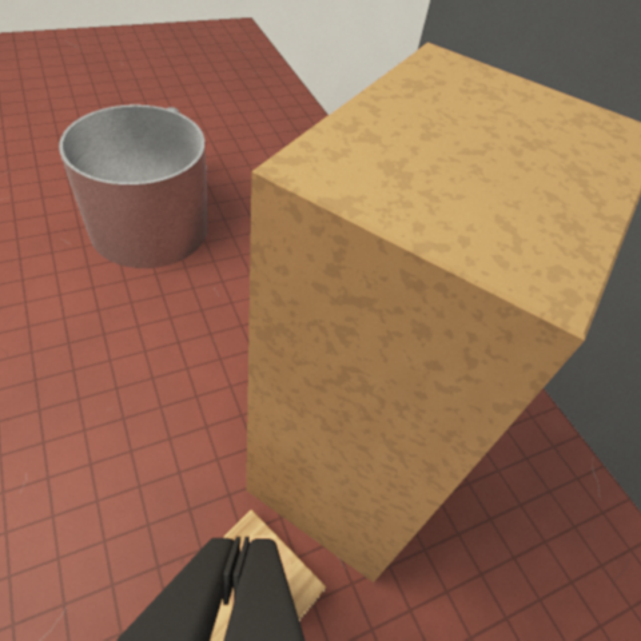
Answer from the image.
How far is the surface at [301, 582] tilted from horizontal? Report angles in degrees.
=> 0
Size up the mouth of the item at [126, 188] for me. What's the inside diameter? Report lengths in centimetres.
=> 8.6
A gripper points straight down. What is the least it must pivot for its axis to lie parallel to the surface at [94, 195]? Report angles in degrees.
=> 1
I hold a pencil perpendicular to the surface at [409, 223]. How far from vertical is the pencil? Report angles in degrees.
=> 0
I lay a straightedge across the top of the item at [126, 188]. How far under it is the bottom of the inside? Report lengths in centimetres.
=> 7.0
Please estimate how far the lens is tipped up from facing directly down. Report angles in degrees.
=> 39
